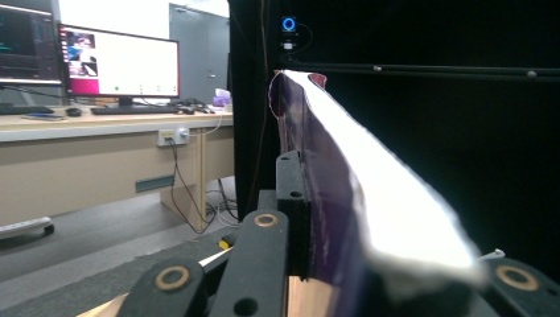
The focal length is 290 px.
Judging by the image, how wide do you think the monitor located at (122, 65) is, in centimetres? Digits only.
36.2
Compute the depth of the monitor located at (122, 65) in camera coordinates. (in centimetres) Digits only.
162.5
